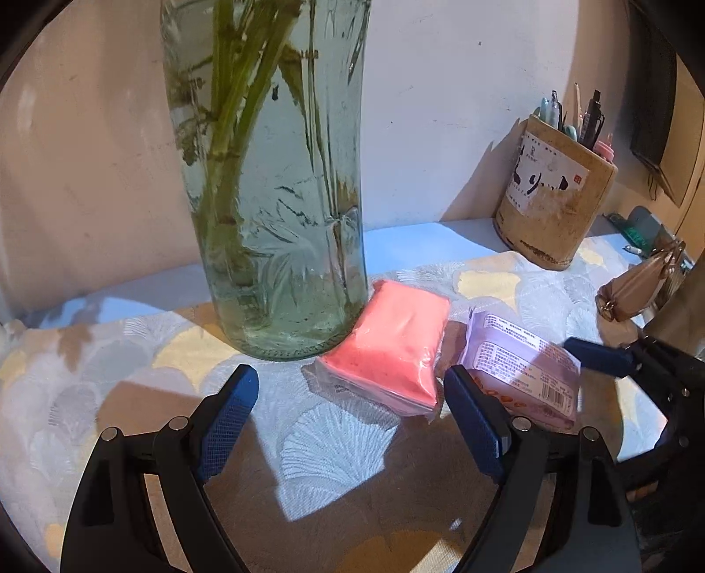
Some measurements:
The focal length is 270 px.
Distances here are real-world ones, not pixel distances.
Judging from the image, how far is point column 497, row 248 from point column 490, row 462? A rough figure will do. Approximately 193 millimeters.
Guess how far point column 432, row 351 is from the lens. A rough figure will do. Approximately 112 millimeters.
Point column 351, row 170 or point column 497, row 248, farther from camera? Point column 497, row 248.
